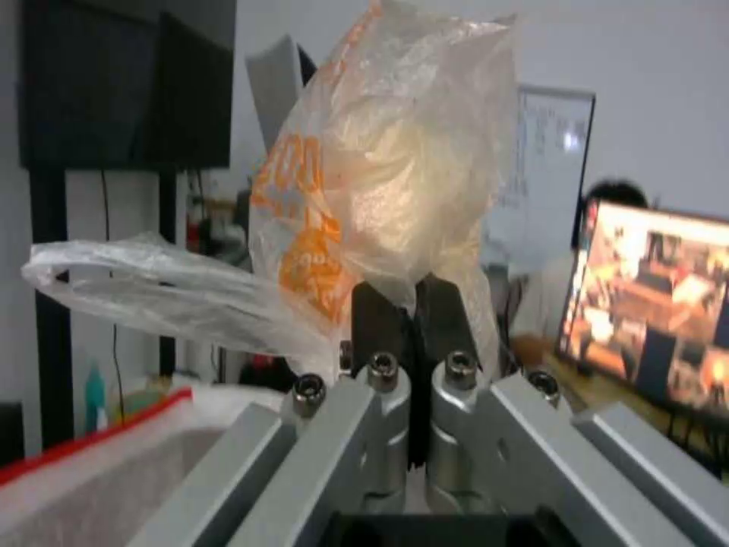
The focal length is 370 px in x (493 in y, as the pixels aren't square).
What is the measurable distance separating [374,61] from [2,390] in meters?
1.031

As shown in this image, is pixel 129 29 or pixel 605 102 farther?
pixel 605 102

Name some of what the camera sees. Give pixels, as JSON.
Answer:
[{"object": "clear bag", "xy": [380, 175]}]

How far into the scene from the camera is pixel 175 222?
4.283ft

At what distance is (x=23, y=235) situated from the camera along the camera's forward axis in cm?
78.9

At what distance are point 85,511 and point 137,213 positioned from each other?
114.4cm

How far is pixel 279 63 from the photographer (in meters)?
1.446

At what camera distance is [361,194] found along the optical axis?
133mm

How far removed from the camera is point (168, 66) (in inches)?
39.97

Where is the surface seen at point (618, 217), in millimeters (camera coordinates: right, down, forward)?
(728, -117, 1054)

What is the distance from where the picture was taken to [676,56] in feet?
8.071

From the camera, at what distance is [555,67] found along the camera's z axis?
8.292ft

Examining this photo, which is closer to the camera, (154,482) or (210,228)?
(154,482)

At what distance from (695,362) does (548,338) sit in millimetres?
698

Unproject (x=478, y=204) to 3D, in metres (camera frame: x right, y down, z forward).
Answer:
(0.043, -0.019, 0.141)

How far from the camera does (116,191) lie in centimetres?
108.1

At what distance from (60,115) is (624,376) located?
4.600ft

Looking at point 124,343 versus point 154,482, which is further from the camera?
point 124,343
